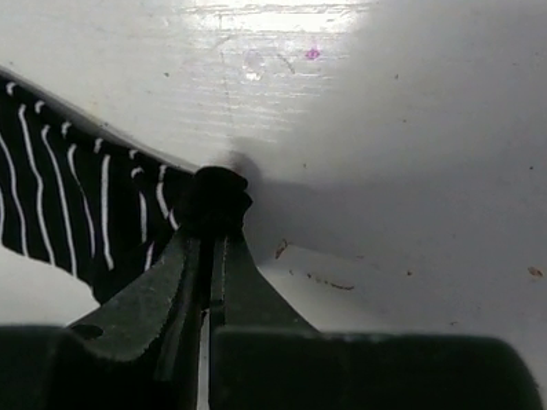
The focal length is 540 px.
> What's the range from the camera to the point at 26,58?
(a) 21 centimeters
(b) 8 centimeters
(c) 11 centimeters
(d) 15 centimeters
d
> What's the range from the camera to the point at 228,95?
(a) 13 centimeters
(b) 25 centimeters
a
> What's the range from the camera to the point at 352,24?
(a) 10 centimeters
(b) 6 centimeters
a
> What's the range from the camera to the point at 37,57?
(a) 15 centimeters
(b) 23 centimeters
a
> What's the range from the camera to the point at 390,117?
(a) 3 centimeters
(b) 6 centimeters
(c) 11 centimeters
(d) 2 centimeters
c
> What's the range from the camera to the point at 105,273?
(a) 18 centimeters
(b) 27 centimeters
a
